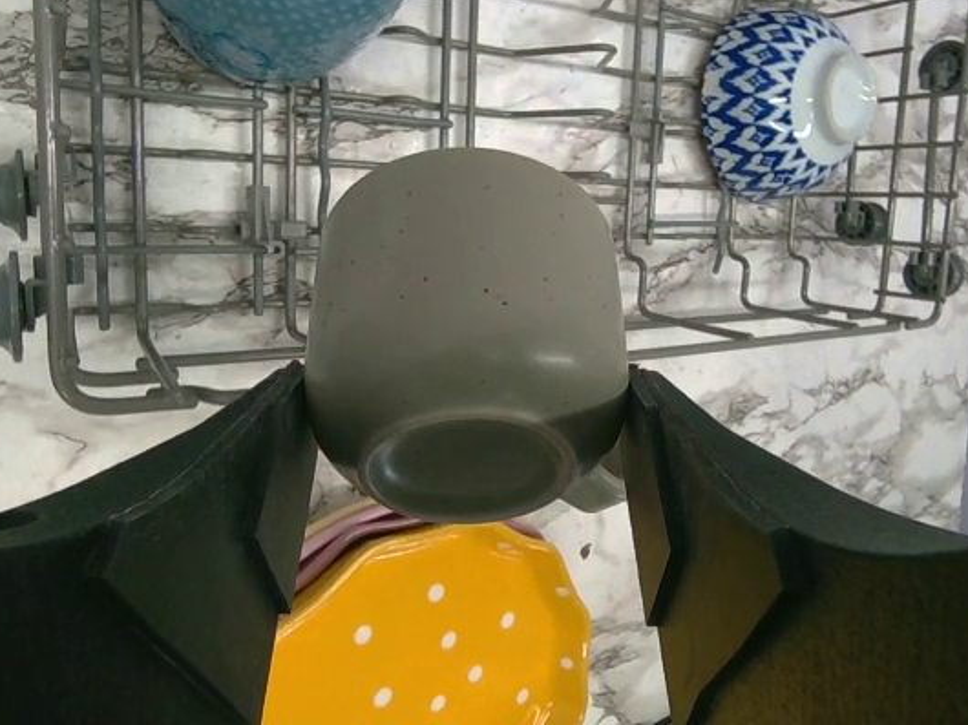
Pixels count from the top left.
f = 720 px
Depth check: is the speckled grey mug seen at (466, 351) closer to or farther from the camera than the scalloped orange white-dotted plate seen at (437, 625) is? Answer closer or farther.
Answer: closer
If the speckled grey mug seen at (466, 351) is your reference, is the scalloped orange white-dotted plate seen at (437, 625) up or down in this image?
Answer: down
Is the speckled grey mug seen at (466, 351) too wide to fit in the gripper, which opens to 10cm? Reply YES or NO.
Answer: NO
